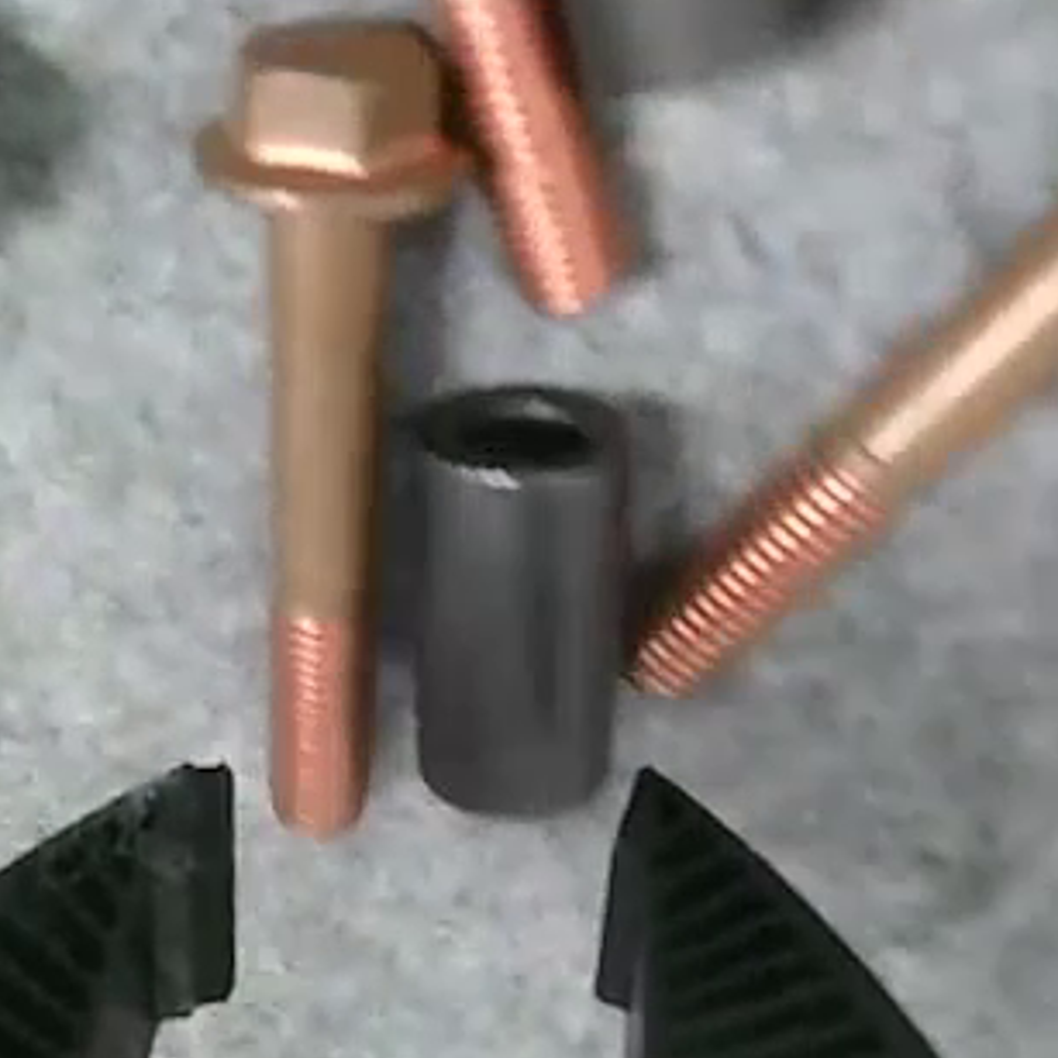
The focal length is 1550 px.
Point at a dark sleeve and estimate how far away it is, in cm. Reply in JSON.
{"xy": [522, 597], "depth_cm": 12.7}
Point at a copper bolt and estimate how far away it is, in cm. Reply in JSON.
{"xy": [325, 460], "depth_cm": 12.7}
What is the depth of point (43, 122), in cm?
12.7
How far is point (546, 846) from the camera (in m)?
0.16
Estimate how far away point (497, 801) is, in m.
0.14
